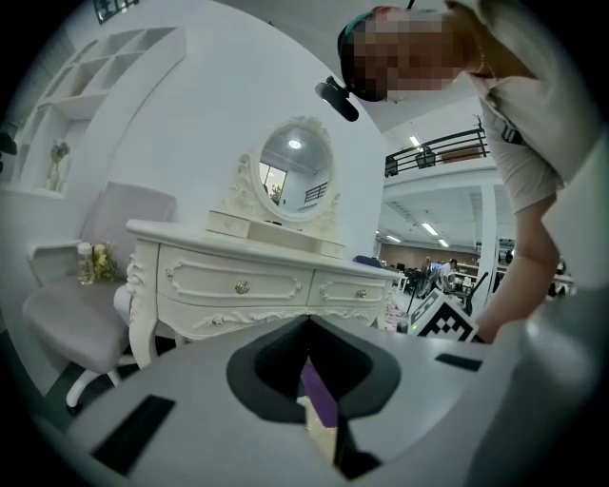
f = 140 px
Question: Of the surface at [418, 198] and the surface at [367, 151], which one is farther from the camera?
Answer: The surface at [418, 198]

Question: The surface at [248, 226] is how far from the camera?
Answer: 57.7 centimetres

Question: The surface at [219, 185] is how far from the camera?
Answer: 60.7 centimetres

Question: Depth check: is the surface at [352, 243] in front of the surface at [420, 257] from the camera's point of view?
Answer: Yes

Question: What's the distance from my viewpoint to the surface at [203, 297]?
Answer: 26.3 centimetres

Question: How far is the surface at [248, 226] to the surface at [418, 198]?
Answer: 362.2 centimetres

